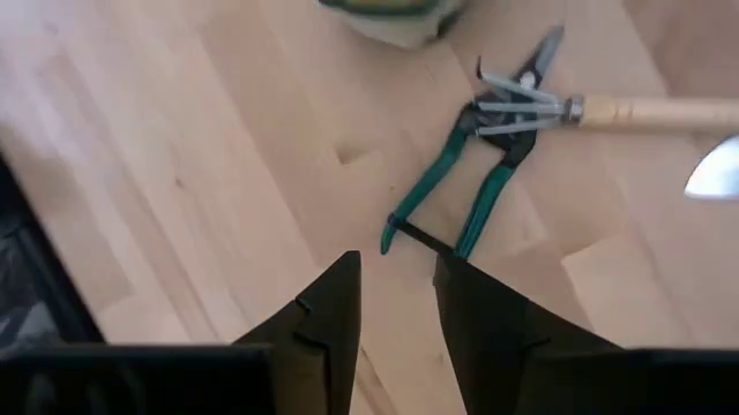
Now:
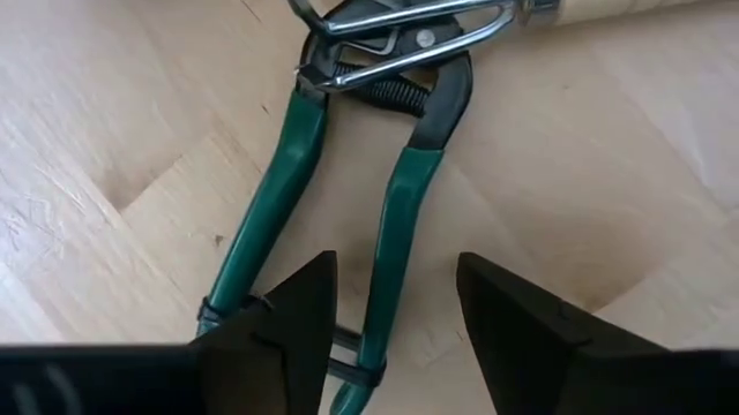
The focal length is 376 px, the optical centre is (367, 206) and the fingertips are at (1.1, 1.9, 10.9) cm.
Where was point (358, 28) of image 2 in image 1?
[489, 110]
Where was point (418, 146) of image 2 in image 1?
[505, 165]
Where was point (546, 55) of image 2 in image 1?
[571, 139]
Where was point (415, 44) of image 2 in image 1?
[513, 120]
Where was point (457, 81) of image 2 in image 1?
[528, 139]
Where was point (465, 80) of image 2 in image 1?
[532, 140]
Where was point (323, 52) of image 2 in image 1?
[470, 115]
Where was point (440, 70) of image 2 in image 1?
[521, 134]
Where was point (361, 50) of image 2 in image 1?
[489, 118]
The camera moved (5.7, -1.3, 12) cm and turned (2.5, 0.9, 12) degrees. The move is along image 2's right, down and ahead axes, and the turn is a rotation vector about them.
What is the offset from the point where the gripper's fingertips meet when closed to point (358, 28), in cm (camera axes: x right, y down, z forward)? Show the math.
In image 1: (489, 110)
Lens distortion: small
With the camera's turn undone = (489, 110) rotated by (-2.5, -0.9, -12) degrees = (461, 105)
Shift in x = 461 - 358 = 103 px
Pixels from centre = 461 - 367 = 94 px
Depth = (focal length * move right - pixels from centre * move ahead) / shift = (376 * 5.7 - 94 * 12) / 103 = (2143.2 - 1128) / 103 = 1015.2 / 103 = 9.9 cm
Right of the camera = (x - centre x) * depth / focal length = (358 - 367) * 9.9 / 376 = -0.2 cm
Down from the camera = (y - centre y) * depth / focal length = (28 - 206) * 9.9 / 376 = -4.7 cm
From the fingertips = (right, down, depth) - fingertips = (-0.2, -4.7, 9.9) - (1.1, 1.9, 10.9) = (-1.3, -6.6, -1.0) cm
If I closed now, would that point be between the fingertips? no
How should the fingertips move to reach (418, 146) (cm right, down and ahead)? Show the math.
In image 1: (505, 165)
Lens distortion: small
With the camera's turn undone = (505, 165) rotated by (-2.5, -0.9, -12) degrees = (488, 155)
Shift in x = 488 - 418 = 70 px
Pixels from centre = 488 - 367 = 121 px
Depth = (focal length * move right - pixels from centre * move ahead) / shift = (376 * 5.7 - 121 * 12) / 70 = (2143.2 - 1452) / 70 = 691.2 / 70 = 9.9 cm
Right of the camera = (x - centre x) * depth / focal length = (418 - 367) * 9.9 / 376 = 1.3 cm
Down from the camera = (y - centre y) * depth / focal length = (146 - 206) * 9.9 / 376 = -1.6 cm
From the fingertips = (right, down, depth) - fingertips = (1.3, -1.6, 9.9) - (1.1, 1.9, 10.9) = (0.2, -3.5, -1.0) cm
If I closed now, would that point be between the fingertips? no
